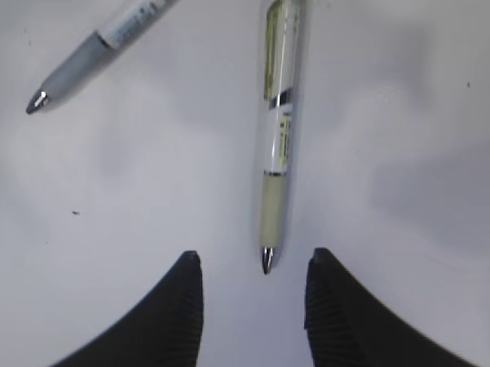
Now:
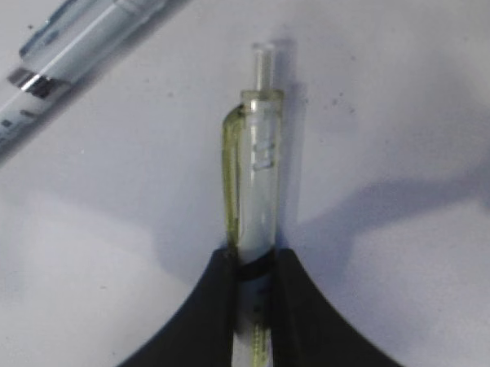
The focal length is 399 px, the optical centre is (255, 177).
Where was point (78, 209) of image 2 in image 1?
[180, 77]
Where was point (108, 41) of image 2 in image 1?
out of view
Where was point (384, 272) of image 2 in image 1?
[364, 115]
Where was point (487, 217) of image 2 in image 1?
[425, 75]
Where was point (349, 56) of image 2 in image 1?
out of view
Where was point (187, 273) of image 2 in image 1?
[243, 119]
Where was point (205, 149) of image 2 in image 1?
[256, 36]
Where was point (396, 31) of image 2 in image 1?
out of view
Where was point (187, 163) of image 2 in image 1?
[245, 46]
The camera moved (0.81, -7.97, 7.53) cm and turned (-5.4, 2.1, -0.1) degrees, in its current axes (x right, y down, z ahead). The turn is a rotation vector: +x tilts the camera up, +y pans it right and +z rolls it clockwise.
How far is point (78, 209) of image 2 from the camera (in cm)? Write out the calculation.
Same point in image 1: (180, 77)
Lens distortion: small
With the camera's turn undone = (180, 77) rotated by (5.4, -2.1, 0.1) degrees = (163, 35)
Disparity in y = 35 - 209 = -174 px
Pixels from centre = 35 - 177 = -142 px
Depth = (focal length * move down - pixels from centre * move ahead) / disparity = (399 * (-7.97) - (-142) * 7.53) / (-174) = (-3180.03 - (-1069.26)) / (-174) = -2110.77 / (-174) = 12.1 cm
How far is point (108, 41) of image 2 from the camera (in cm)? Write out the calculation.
Same point in image 1: out of view, so can't triangulate
Depth ~ 10.2 cm
